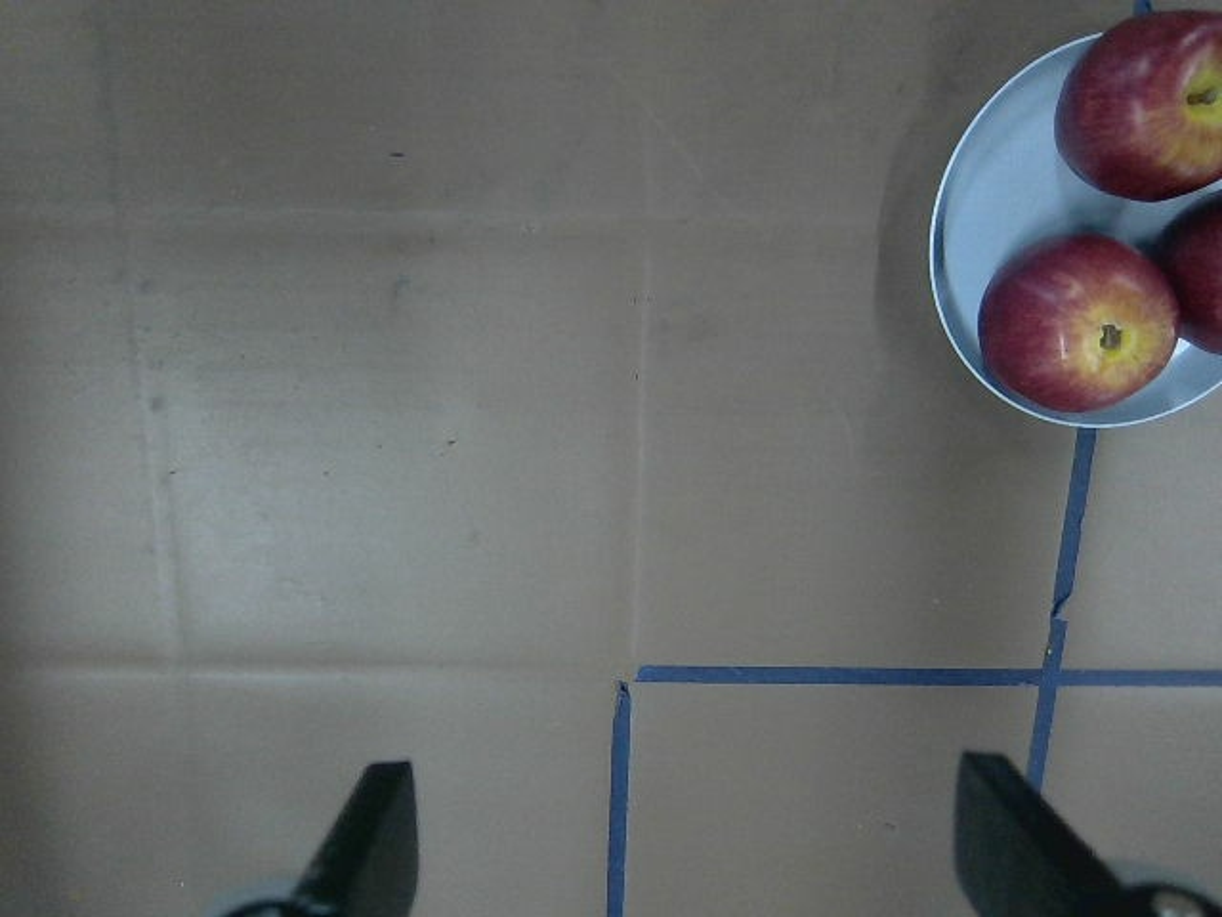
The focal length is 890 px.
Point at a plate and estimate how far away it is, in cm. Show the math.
Position in the image: (976, 211)
Edge pixels: (930, 231), (1163, 231)
Size in the image = 1163 - 930 = 233 px
Physical size: about 11.1 cm
Distance = focal length * physical size / size in the image = 890 * 11.1 / 233 = 42.4 cm
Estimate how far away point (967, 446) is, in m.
0.46
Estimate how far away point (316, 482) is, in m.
0.46
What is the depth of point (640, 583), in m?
0.47
